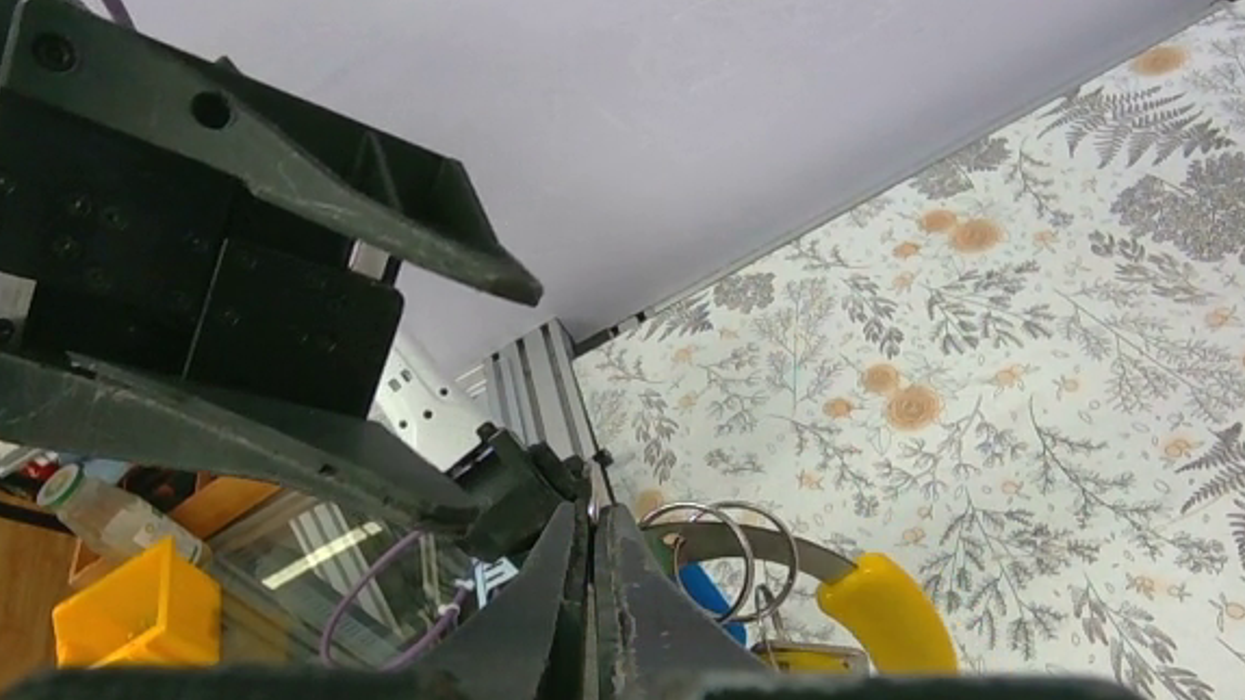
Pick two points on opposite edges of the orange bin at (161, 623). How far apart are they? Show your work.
Physical size ≈ 15.6 cm
Opposite edges: (61, 603), (220, 603)
Size in the image = 220 − 61 = 159 px
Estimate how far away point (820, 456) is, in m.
0.621
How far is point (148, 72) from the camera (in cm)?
17.6
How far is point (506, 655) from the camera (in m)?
0.080
